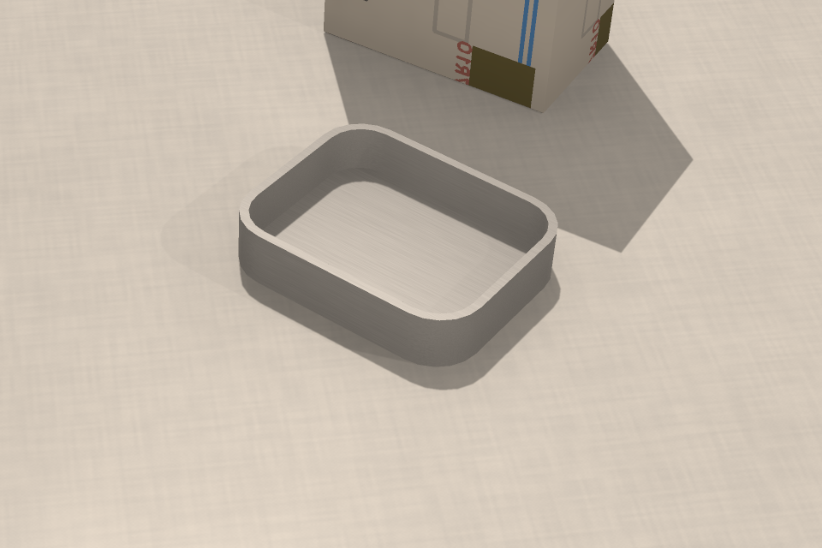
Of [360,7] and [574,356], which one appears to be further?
[360,7]

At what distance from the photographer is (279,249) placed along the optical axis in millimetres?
666

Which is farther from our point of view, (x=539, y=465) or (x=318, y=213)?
(x=318, y=213)

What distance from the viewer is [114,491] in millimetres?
606

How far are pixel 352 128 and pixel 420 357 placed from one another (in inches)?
4.03

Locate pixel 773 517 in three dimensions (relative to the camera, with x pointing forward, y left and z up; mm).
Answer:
(615, -109, -73)

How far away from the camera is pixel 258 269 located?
678mm

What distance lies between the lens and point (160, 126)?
744 millimetres

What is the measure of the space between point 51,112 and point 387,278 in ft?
0.49

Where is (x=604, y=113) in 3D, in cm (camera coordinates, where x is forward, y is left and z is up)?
(76.7, -7.2, 6.0)

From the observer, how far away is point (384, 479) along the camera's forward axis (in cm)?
61.7

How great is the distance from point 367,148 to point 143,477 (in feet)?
0.54

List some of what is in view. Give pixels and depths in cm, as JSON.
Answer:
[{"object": "tray", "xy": [397, 243], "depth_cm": 69.7}]

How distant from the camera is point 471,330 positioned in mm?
651

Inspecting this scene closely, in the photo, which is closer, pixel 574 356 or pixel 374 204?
pixel 574 356

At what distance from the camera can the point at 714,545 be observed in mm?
605

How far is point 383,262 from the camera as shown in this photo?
0.69 metres

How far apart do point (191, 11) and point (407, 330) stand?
8.35 inches
